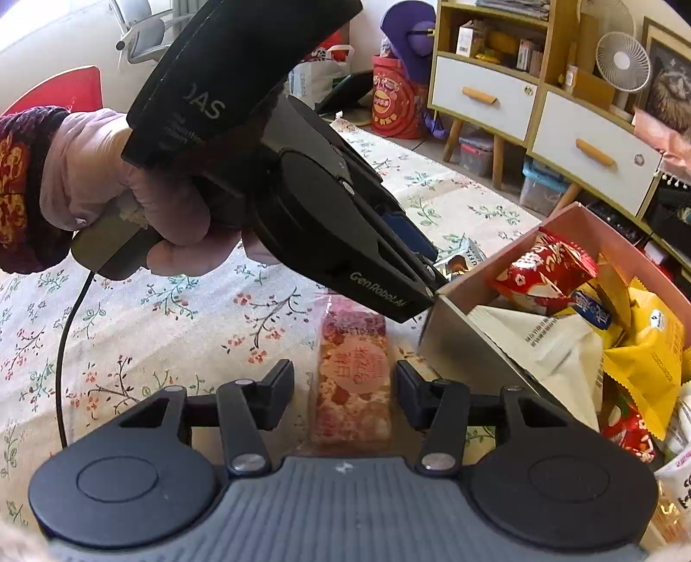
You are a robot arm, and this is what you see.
Query: camera to the surface at (266, 368) distance pls
Round it. Tell me briefly.
Result: 17 cm.
Query: What is the depth value of the pink-and-white snack bar at (354, 376)? Round it. Tell me briefly.
Result: About 12 cm.
Query: What depth does the camera see the surface at (228, 288) at? Round it. Tell me briefly.
Result: Around 21 cm.
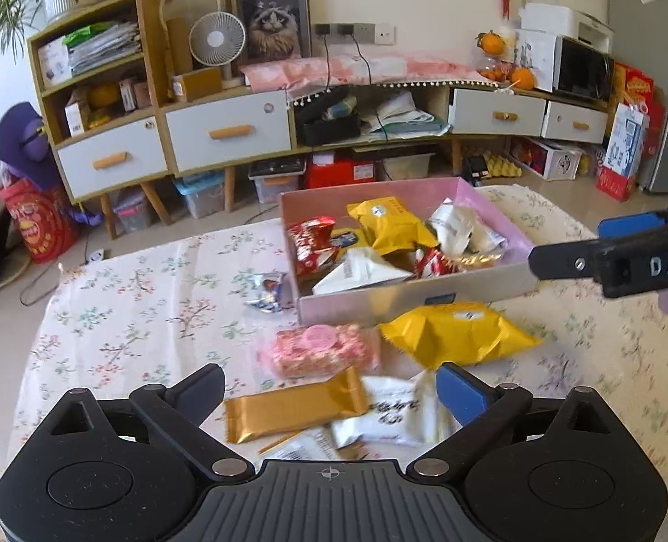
Query: camera to the small blue-silver packet at (266, 292) distance pls
Round it. Tell me briefly.
Result: 32 cm.
Query: What is the depth value of the surface at (225, 192)? Round it. Tell me briefly.
Result: About 109 cm.
Query: What depth does the camera see the table at (114, 297) at? Round it. Tell me briefly.
Result: Around 35 cm.
